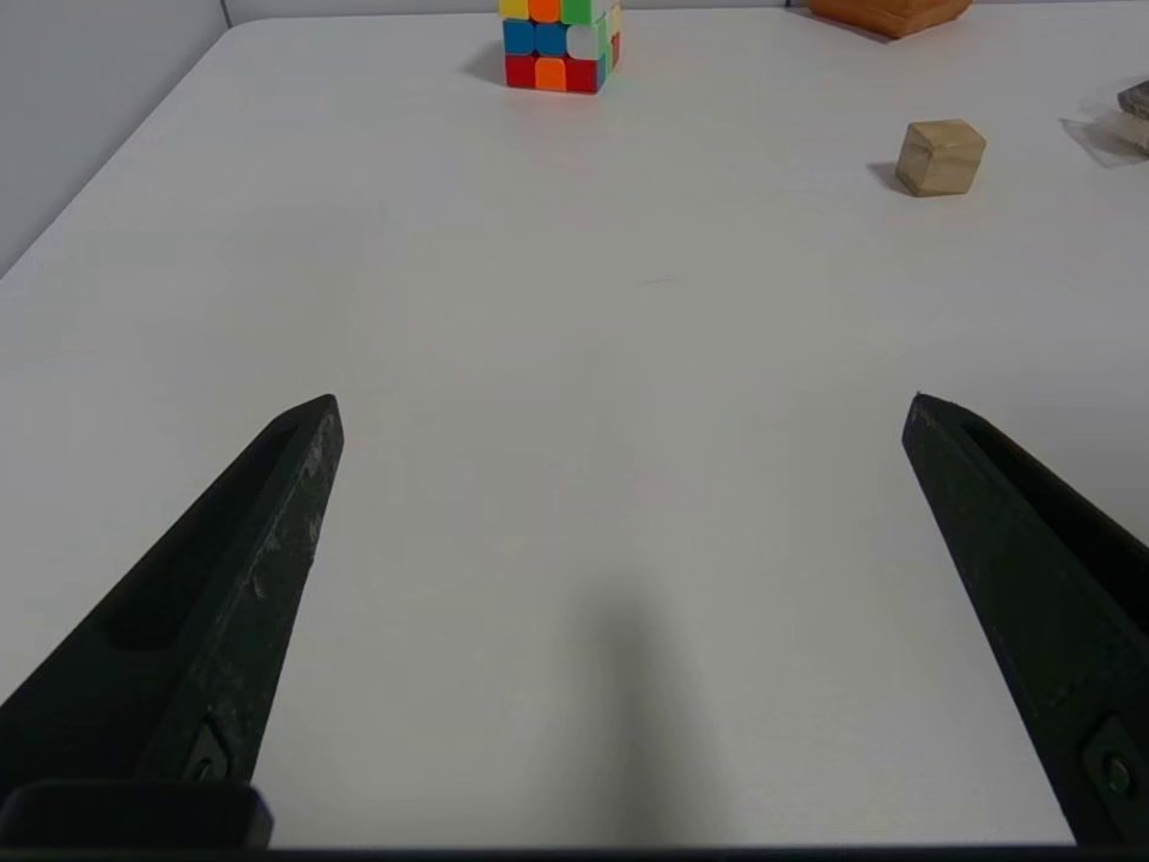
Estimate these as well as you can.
How far away from the viewer does the small wooden cube at (938, 157) sit, in mm? Answer: 355
How far should the jaws open to grab the small wooden cube at (938, 157), in mm? Answer: 37
Depth of the multicoloured puzzle cube at (561, 41) from the viewer, in mm? Answer: 451
